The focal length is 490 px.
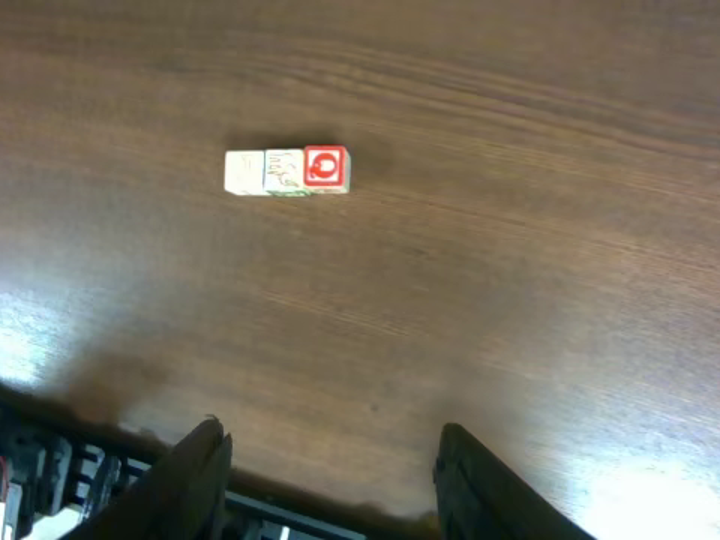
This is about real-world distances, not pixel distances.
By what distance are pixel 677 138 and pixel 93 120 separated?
1.522 ft

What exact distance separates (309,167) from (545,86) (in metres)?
0.185

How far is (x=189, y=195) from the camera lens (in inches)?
15.75

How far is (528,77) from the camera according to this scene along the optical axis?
0.370m

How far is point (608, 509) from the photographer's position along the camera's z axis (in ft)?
1.192

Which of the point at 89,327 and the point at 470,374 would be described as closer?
the point at 470,374

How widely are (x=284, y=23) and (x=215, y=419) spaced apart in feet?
1.085

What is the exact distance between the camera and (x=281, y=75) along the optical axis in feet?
1.284

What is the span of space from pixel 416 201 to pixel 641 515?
279 millimetres

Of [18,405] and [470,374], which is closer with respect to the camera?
[470,374]

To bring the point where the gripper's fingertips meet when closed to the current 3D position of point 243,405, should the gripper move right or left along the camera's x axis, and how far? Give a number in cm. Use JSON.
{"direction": "left", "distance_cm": 9.0}

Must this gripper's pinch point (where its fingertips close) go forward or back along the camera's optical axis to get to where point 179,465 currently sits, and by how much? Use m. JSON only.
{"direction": "back", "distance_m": 0.023}

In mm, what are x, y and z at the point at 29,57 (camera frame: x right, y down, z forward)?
(-300, -193, 418)

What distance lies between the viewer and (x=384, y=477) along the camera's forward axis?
382 millimetres

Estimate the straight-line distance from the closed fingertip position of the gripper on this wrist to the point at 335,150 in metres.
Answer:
0.288

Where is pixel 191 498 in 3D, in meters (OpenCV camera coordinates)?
(-0.026, 0.035, 0.072)

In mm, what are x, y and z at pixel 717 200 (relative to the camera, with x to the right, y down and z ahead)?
(251, -49, 356)

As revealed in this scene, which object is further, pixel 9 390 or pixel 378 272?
pixel 9 390

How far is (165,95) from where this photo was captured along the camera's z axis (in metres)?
0.403

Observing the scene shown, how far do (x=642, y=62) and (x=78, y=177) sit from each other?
0.460 m

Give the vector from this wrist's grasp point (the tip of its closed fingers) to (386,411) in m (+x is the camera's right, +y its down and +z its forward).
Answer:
(0.026, 0.076, 0.287)

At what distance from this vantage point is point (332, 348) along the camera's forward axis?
0.387 m

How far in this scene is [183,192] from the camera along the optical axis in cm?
40.1

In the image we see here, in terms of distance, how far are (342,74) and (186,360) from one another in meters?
0.267

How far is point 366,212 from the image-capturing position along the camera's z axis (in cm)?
38.3
